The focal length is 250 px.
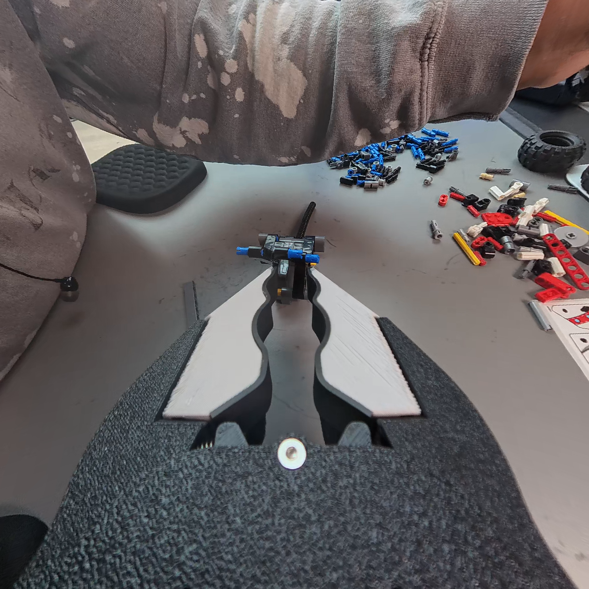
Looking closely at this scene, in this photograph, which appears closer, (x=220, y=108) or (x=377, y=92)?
(x=377, y=92)

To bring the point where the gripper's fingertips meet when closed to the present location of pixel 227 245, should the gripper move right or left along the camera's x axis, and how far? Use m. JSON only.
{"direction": "left", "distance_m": 0.072}

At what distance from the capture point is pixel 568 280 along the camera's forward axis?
7.86 inches

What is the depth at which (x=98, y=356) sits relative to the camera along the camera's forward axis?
202 millimetres

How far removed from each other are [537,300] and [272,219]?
0.809ft

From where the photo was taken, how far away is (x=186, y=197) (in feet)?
1.06

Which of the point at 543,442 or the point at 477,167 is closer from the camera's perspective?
the point at 543,442

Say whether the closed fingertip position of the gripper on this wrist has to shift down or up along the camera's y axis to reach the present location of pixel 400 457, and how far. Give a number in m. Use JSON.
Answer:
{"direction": "down", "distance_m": 0.048}

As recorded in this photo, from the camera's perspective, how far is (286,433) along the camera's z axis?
158 millimetres

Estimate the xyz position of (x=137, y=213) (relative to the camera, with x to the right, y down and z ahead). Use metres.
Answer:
(-0.199, -0.102, 0.313)

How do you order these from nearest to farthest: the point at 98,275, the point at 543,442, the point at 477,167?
the point at 543,442 → the point at 98,275 → the point at 477,167

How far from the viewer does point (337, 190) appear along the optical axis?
301 millimetres

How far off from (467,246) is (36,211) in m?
0.38

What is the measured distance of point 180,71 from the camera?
8.04 inches

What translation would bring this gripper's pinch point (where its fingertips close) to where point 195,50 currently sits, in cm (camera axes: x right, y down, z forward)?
(-7.8, -17.8, 4.2)

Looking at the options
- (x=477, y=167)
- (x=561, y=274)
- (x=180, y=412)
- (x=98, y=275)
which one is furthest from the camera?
(x=477, y=167)

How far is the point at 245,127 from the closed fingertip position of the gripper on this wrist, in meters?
0.16

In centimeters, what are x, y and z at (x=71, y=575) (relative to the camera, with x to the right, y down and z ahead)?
(-3.4, 4.3, 3.7)

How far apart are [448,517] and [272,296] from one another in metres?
0.10

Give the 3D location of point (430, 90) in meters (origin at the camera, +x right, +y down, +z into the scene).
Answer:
(0.097, -0.145, 0.176)

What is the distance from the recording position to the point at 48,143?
8.81 inches

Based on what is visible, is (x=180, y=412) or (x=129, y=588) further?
(x=180, y=412)

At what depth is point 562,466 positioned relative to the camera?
5.33 inches

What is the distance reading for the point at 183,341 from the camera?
8.5cm

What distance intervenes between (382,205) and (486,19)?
0.478 feet

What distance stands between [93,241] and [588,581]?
0.45m

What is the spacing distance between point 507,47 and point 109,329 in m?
0.35
